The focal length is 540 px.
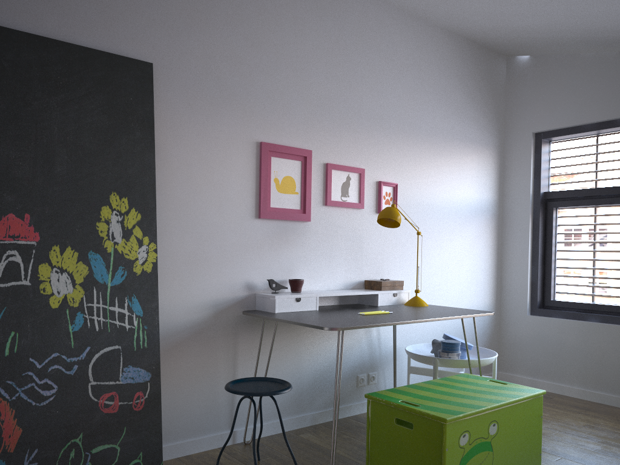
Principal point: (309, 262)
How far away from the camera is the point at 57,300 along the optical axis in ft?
7.55

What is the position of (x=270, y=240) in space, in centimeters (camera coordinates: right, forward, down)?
(-23, 316, -13)

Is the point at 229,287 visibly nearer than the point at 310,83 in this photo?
Yes

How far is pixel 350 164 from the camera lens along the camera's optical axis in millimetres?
3541

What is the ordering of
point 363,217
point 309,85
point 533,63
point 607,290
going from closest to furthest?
1. point 309,85
2. point 363,217
3. point 607,290
4. point 533,63

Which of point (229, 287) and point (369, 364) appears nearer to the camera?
point (229, 287)

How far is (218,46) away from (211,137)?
50 centimetres

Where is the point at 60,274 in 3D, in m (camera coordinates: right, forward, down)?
(-1.08, 2.32, 0.05)

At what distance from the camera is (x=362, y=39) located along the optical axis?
3.58 m

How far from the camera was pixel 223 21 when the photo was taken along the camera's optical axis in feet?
9.61

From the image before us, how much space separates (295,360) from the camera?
3.30 m

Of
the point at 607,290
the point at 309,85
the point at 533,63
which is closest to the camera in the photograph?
the point at 309,85

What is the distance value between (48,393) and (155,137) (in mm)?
1304

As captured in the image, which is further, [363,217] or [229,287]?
[363,217]

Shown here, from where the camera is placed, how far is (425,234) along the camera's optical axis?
404 cm

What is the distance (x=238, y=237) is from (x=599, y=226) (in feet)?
9.63

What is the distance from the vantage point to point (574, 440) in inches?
126

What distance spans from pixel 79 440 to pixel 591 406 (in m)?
3.47

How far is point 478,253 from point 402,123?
4.40 feet

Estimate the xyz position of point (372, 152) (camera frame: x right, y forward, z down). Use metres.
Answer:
(0.43, 3.67, -0.75)

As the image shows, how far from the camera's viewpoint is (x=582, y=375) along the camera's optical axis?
4.14 m

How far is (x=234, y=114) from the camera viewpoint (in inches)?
117

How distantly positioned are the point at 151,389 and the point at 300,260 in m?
1.20
